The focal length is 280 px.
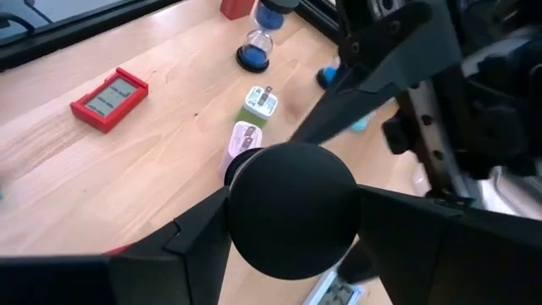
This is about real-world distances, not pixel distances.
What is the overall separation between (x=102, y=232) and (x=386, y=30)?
0.23m

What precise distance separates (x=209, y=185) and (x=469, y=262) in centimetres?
23.5

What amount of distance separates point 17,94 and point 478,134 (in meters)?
0.34

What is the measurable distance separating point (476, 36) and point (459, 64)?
0.02 m

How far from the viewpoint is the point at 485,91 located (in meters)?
0.12

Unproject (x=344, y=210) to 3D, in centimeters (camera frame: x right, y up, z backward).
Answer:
(2.5, -2.0, -9.3)

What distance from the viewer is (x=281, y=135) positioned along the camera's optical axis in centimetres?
33.1

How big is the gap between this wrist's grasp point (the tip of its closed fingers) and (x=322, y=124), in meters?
0.03

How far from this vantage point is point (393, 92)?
11.4 centimetres

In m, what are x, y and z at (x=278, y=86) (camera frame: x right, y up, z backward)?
(0.010, 0.088, -0.371)

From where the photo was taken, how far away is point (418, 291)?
0.07 m

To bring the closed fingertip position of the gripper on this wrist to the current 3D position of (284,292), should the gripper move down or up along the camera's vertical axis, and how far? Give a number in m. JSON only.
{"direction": "down", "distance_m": 0.106}

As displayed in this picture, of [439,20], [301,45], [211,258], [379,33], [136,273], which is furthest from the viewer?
[301,45]

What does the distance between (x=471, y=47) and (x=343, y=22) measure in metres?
0.07

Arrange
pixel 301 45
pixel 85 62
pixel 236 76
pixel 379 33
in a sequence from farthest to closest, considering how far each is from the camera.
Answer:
pixel 301 45 > pixel 236 76 > pixel 85 62 > pixel 379 33

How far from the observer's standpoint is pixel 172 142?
272 mm

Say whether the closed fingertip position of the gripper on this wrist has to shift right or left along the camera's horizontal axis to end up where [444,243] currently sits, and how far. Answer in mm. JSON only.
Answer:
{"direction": "right", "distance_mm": 26}

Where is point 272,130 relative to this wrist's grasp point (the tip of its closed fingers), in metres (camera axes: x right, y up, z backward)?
(-0.009, 0.045, -0.220)

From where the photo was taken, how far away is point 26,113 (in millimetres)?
235

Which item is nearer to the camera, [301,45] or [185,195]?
[185,195]

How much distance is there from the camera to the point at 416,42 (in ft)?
0.36

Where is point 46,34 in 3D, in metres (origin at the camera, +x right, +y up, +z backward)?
(-0.228, 0.120, -0.277)

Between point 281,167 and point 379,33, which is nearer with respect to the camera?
point 281,167

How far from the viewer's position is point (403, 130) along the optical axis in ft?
0.53

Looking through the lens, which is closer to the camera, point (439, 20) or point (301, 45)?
point (439, 20)

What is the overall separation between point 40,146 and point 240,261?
0.19 metres

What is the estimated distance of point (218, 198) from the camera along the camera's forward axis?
0.09 metres
